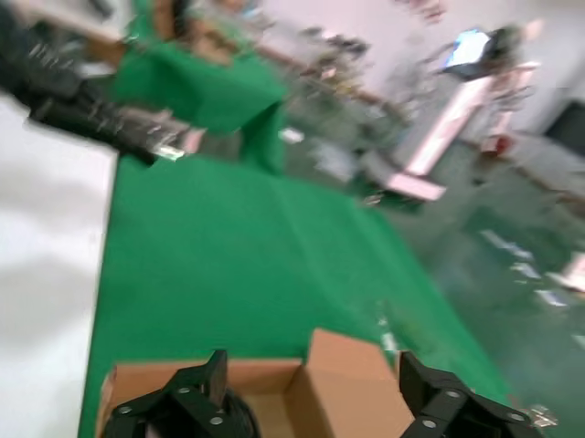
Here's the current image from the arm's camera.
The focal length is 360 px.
the spot at pixel 271,29-the spot at pixel 241,206 closer to camera ... The spot at pixel 241,206
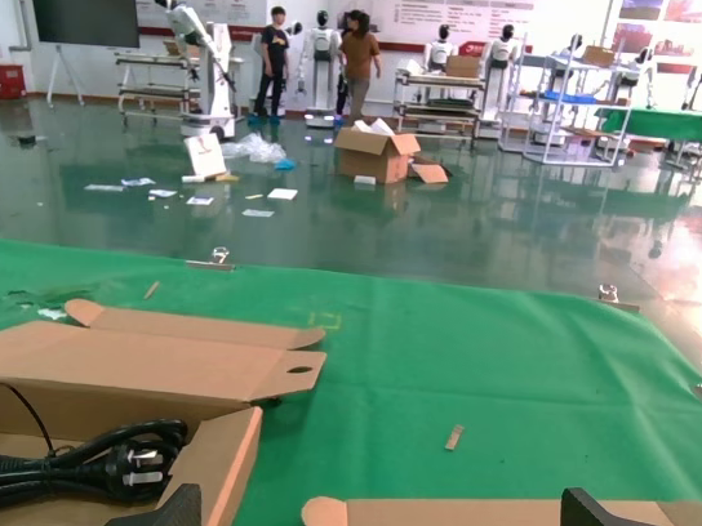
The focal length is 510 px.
the spot at pixel 360,244-the spot at pixel 392,126 closer to camera ... The spot at pixel 360,244
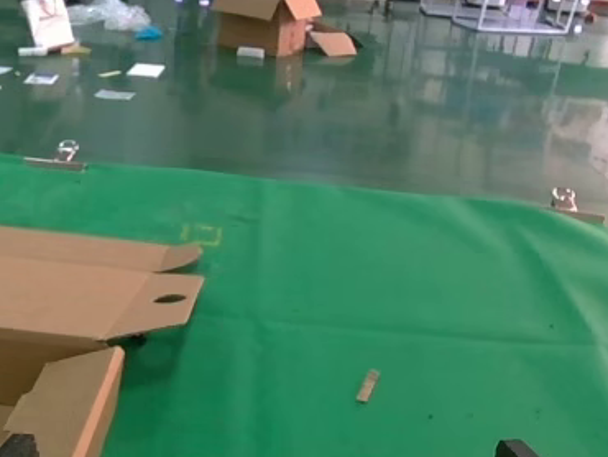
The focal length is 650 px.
the spot at pixel 150,79-the spot at pixel 584,396 closer to camera ... The spot at pixel 584,396
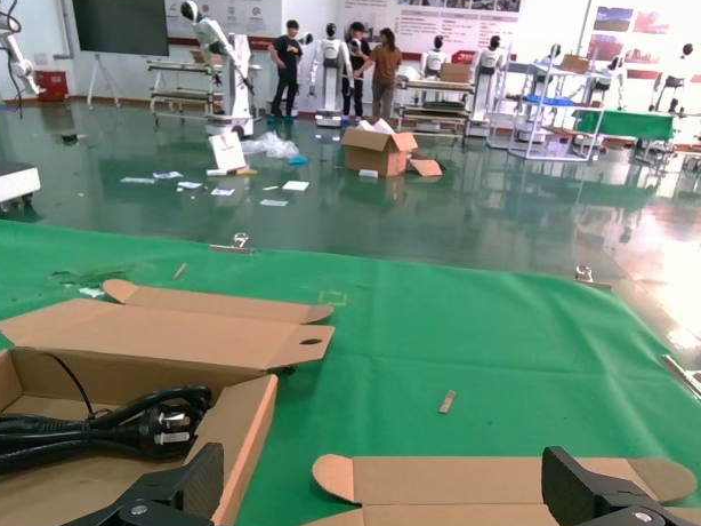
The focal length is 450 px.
the spot at pixel 250,312-the spot at pixel 308,10 closer to camera ... The spot at pixel 250,312
